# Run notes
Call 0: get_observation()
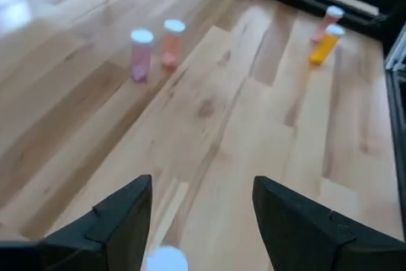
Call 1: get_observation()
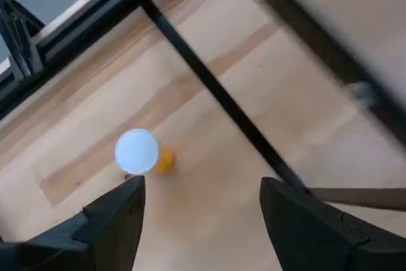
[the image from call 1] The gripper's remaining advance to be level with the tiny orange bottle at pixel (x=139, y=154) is 4.8 cm.
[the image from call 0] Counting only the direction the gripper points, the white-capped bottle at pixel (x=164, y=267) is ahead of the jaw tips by 3.4 cm.
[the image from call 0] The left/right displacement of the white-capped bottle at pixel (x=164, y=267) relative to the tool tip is 2.2 cm to the left.
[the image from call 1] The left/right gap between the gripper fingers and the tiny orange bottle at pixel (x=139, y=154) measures 3.5 cm to the left.
